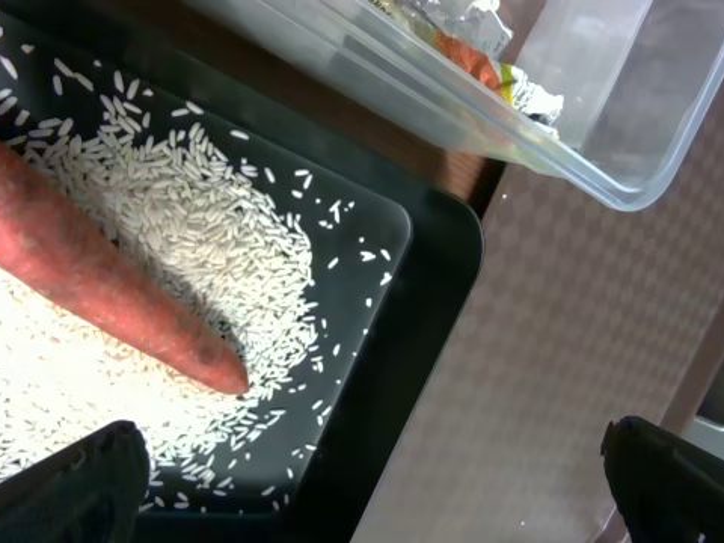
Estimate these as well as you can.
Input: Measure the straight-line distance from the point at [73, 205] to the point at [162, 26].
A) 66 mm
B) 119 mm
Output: A)
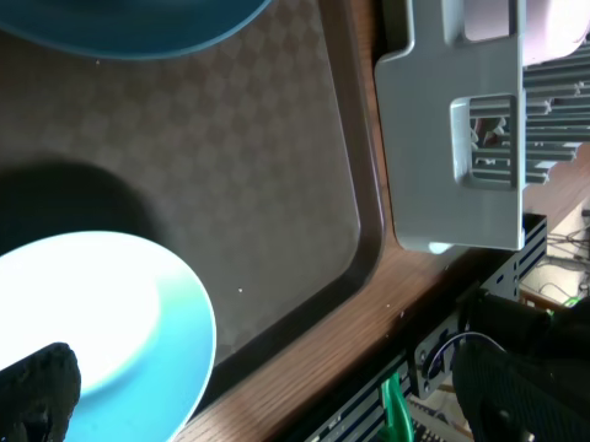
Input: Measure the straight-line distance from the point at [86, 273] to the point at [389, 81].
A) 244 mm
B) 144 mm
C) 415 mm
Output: A)
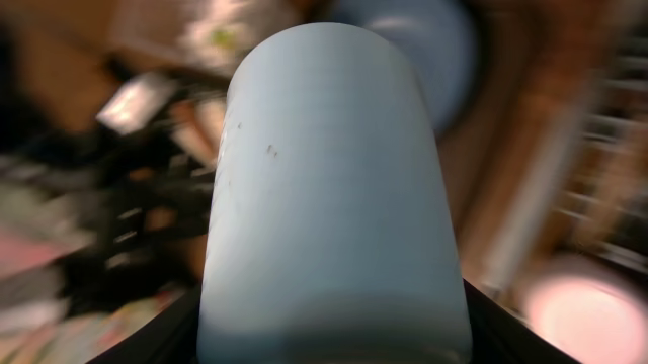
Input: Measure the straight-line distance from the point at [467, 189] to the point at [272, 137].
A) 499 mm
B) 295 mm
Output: B)
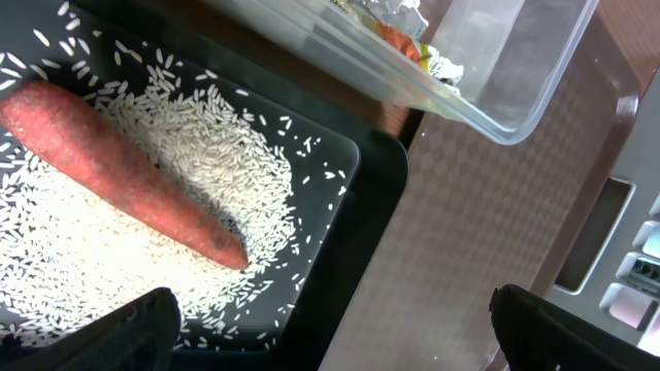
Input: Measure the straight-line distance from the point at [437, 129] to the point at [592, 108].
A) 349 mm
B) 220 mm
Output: B)
